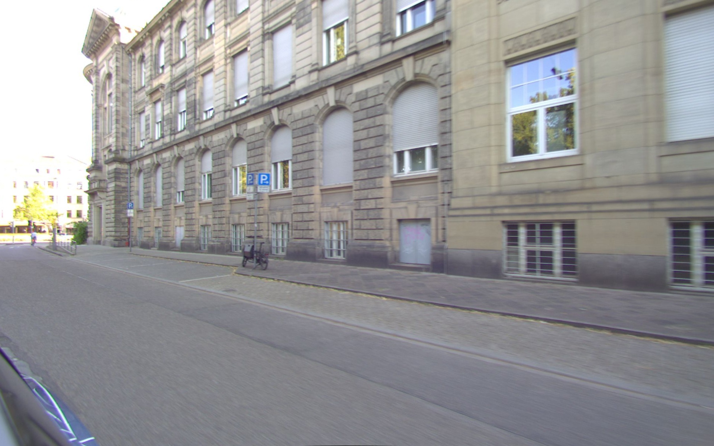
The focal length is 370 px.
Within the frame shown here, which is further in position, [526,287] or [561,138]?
[561,138]

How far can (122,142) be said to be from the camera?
1154 inches

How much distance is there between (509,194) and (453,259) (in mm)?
2267

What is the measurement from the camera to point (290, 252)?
15.5m

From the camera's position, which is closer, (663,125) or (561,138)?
(663,125)

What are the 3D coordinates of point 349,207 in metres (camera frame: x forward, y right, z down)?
(13.68, -0.06, -0.52)

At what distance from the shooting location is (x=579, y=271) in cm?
855

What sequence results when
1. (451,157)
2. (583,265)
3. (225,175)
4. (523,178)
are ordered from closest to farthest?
1. (583,265)
2. (523,178)
3. (451,157)
4. (225,175)

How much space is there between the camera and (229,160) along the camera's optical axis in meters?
19.6

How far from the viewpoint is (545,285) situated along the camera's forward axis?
8627 millimetres

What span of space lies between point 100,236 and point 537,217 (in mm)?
34794

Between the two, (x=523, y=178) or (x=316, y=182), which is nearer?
(x=523, y=178)

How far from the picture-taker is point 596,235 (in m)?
8.16

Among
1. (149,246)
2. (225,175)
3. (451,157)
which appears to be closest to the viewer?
(451,157)

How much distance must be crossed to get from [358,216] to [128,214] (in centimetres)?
1903

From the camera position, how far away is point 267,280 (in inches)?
429

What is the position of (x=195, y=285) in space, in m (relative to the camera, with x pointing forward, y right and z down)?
(10.69, -4.49, 1.79)

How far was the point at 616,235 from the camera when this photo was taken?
7.90 meters

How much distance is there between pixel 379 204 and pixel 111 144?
2971 centimetres

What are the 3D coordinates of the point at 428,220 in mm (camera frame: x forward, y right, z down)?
(11590, 2408, -48)

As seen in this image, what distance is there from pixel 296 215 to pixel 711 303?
12529mm

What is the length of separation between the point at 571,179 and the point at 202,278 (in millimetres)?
10943

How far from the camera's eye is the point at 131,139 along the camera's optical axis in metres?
29.4
